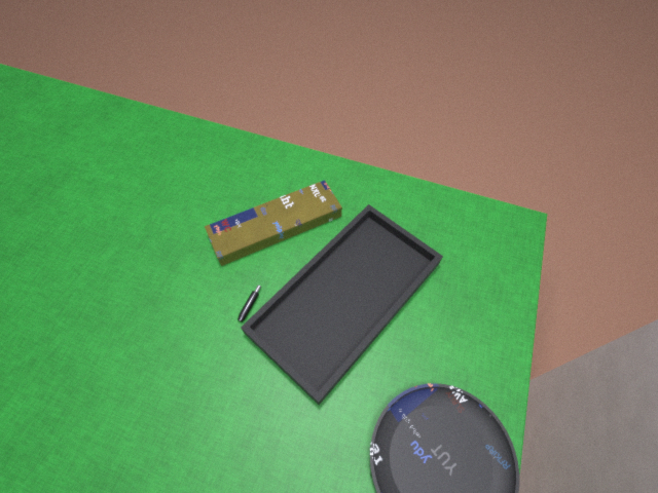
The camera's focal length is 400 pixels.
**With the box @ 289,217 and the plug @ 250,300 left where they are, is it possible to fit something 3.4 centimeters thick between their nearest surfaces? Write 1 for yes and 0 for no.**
1

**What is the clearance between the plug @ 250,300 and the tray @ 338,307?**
1.1 centimeters

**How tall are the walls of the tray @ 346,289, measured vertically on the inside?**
1.6 centimeters

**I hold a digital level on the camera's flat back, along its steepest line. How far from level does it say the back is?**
30°

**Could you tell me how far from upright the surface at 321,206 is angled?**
90°

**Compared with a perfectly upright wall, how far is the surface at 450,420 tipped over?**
90°

